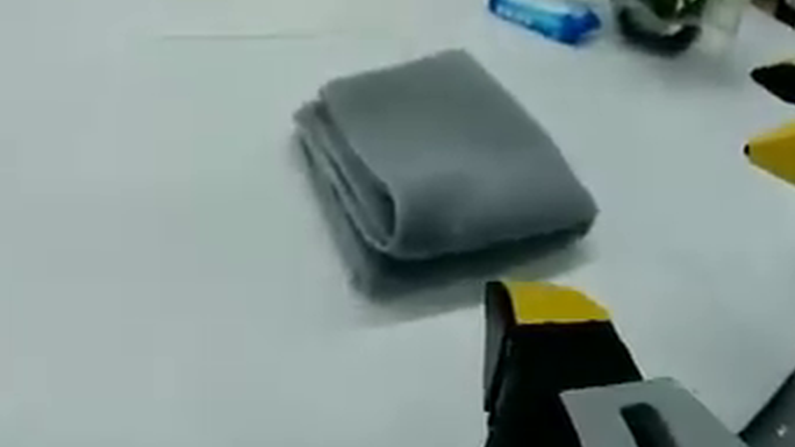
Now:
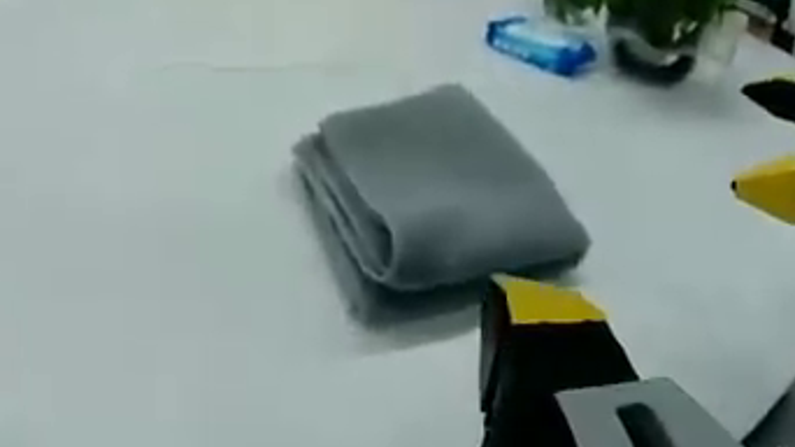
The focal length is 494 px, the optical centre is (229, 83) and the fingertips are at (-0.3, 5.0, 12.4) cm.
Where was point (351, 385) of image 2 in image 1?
[353, 363]
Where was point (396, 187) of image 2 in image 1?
[398, 152]
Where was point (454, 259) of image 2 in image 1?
[459, 227]
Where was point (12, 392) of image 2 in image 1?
[10, 379]
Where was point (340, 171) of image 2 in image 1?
[342, 138]
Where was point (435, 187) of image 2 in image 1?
[438, 152]
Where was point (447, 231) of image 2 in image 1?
[451, 198]
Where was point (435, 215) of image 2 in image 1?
[439, 181]
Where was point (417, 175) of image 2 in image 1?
[420, 140]
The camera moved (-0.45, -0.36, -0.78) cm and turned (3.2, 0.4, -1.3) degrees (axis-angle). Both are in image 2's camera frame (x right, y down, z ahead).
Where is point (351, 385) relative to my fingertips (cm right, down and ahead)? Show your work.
Match in image 1: (353, 363)
Lens distortion: too large to triangulate
Estimated depth ≈ 21.5 cm
Right of the camera ≈ 6.3 cm
Down from the camera ≈ 15.6 cm
From the fingertips = (right, down, depth) - fingertips = (6.3, 15.6, 21.5) - (-0.3, 5.0, 12.4) = (6.6, 10.6, 9.1) cm
Between the fingers? no
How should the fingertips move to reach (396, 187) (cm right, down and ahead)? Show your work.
Match in image 1: (398, 152)
Lens distortion: small
With the camera's turn undone = (398, 152) rotated by (-3.2, -0.4, 1.3) degrees = (394, 184)
Parallax in y = 184 - 187 = -3 px, too small to triangulate
Estimated depth ≈ 30.1 cm
Right of the camera ≈ 10.8 cm
Down from the camera ≈ 6.7 cm
From the fingertips = (right, down, depth) - fingertips = (10.8, 6.7, 30.1) - (-0.3, 5.0, 12.4) = (11.1, 1.7, 17.7) cm
Between the fingers? no
